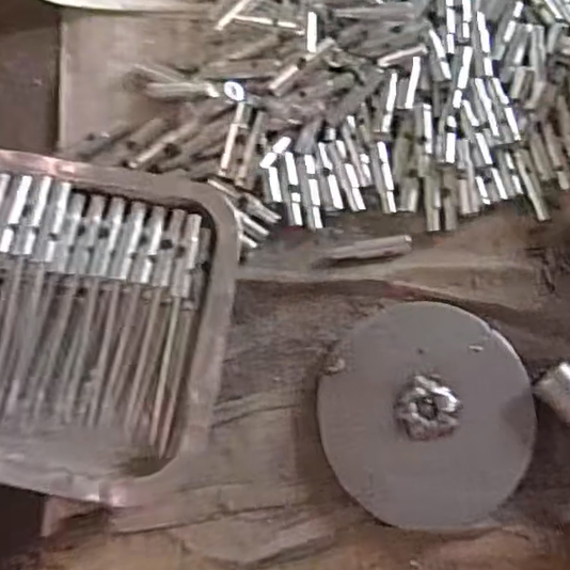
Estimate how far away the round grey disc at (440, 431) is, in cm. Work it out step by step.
Edges: (427, 302), (427, 533)
True size ≈ 13.6 cm
Size in pixels = 533 − 302 = 231 px
Focal length ≈ 680 px
Distance from the camera = focal length × true size ÷ size in pixels = 680 × 13.6 ÷ 231 = 40.0 cm
